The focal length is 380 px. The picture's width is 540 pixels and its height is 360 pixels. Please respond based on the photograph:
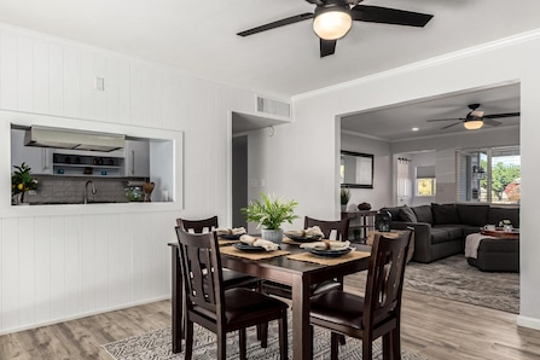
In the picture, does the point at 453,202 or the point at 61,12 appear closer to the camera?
the point at 61,12

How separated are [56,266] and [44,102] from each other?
1453 millimetres

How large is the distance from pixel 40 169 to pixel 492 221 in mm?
8473

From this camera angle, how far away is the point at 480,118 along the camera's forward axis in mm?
6149

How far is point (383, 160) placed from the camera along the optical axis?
31.2 ft

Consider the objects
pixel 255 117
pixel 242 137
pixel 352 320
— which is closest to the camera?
pixel 352 320

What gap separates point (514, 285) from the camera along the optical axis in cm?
475

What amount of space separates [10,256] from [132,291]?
1161 millimetres

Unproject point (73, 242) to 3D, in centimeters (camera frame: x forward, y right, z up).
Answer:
(336, -181, -57)

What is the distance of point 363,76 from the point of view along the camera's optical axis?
4.56 metres

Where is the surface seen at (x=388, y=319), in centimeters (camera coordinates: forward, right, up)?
(208, 65, -77)

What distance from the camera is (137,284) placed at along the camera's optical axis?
3775 mm

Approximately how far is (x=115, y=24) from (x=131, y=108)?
91cm

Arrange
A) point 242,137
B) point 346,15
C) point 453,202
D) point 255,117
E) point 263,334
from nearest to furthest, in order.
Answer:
point 346,15 < point 263,334 < point 255,117 < point 242,137 < point 453,202

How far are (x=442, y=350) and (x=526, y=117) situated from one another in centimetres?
211

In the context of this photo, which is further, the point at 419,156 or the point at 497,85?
the point at 419,156

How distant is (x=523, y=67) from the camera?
3.43 metres

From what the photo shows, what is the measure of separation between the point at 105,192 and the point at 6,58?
2.82 m

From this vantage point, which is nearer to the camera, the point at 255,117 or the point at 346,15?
the point at 346,15

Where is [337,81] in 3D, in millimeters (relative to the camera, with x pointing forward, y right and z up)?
(4762, 829, 1216)

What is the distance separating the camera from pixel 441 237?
6.42 meters

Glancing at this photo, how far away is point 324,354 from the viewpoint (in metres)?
2.67

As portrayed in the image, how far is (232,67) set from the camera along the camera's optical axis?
13.5 feet
